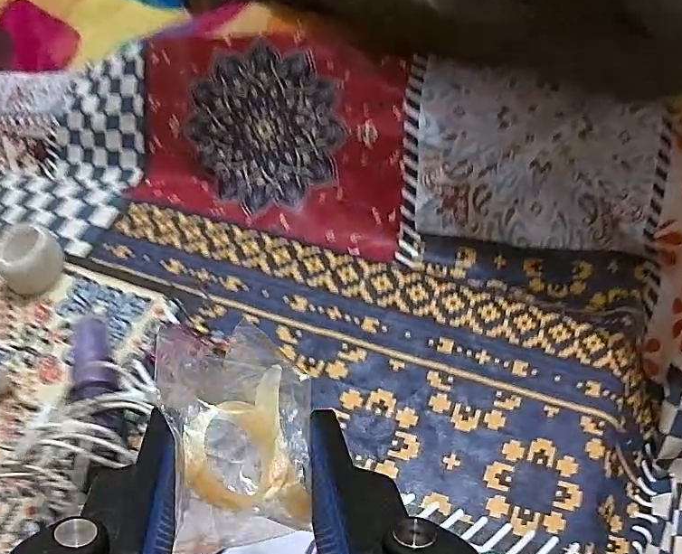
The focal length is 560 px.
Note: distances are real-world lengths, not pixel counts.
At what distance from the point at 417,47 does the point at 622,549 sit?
11.53 inches

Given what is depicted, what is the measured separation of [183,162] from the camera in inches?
15.40

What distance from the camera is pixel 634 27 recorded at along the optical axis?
0.667 feet

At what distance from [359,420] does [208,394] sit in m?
0.12

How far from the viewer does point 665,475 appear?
24.9cm

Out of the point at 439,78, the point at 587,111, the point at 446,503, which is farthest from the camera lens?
the point at 439,78

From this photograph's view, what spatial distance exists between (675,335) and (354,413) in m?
0.18

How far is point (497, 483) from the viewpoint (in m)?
0.20

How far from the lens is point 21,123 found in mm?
470

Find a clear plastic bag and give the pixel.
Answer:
(239, 417)

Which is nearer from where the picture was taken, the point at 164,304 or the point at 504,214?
the point at 164,304

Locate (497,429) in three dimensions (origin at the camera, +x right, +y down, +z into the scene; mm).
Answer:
(66, 62, 220)

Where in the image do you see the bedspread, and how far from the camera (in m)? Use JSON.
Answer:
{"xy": [478, 344], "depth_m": 0.247}

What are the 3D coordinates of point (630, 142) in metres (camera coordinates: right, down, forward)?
(0.170, -0.076, 0.285)

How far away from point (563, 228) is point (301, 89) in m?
0.18

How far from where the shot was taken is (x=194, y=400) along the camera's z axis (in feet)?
0.39

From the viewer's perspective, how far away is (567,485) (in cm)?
20.1

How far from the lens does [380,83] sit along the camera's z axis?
0.33 m

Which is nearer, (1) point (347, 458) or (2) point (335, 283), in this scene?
(1) point (347, 458)
